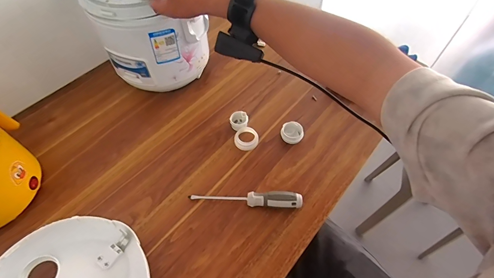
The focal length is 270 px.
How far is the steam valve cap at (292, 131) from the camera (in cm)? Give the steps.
Opposite edges: (280, 132), (304, 132)
Physical size parallel to the image plane ≈ 4.6 cm
Apparent size = 304 - 280 = 24 px
Depth = focal length * physical size / apparent size = 270 * 4.6 / 24 = 51.8 cm
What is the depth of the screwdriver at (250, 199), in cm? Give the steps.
Opposite edges: (188, 196), (303, 200)
Physical size parallel to the image plane ≈ 18.7 cm
Apparent size = sqrt((303 - 188)^2 + (200 - 196)^2) = 115 px
Depth = focal length * physical size / apparent size = 270 * 18.7 / 115 = 43.9 cm
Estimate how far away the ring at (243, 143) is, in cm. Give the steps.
Opposite edges: (234, 139), (259, 139)
Physical size parallel to the image plane ≈ 4.7 cm
Apparent size = 259 - 234 = 25 px
Depth = focal length * physical size / apparent size = 270 * 4.7 / 25 = 50.8 cm
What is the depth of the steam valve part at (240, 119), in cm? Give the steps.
Opposite edges: (237, 111), (237, 130)
Physical size parallel to the image plane ≈ 3.9 cm
Apparent size = 130 - 111 = 19 px
Depth = focal length * physical size / apparent size = 270 * 3.9 / 19 = 55.4 cm
